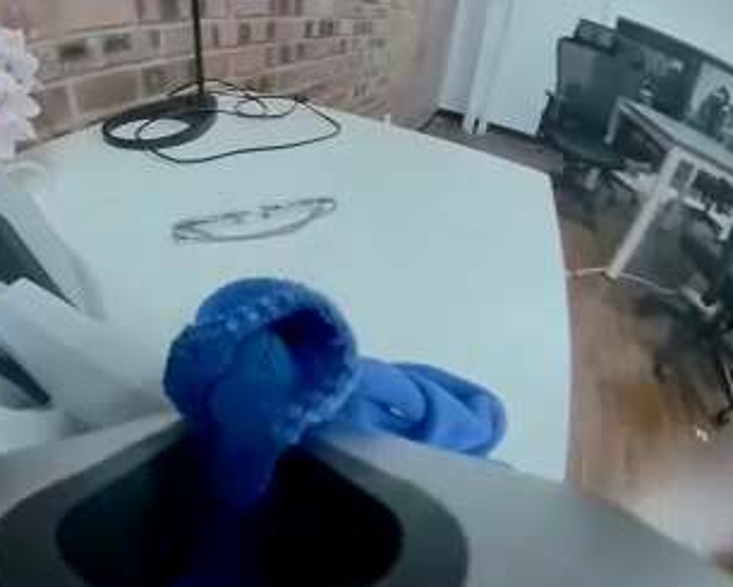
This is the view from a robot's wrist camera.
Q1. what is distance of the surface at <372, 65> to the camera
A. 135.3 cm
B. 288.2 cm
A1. A. 135.3 cm

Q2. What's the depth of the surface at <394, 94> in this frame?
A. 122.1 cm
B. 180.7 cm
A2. B. 180.7 cm

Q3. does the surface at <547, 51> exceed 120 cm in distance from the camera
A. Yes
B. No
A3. A. Yes

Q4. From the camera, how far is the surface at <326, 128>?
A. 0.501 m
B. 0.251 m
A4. A. 0.501 m

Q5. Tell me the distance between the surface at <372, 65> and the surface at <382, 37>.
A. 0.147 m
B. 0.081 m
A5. A. 0.147 m

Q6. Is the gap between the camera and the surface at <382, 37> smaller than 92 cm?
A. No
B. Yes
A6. A. No

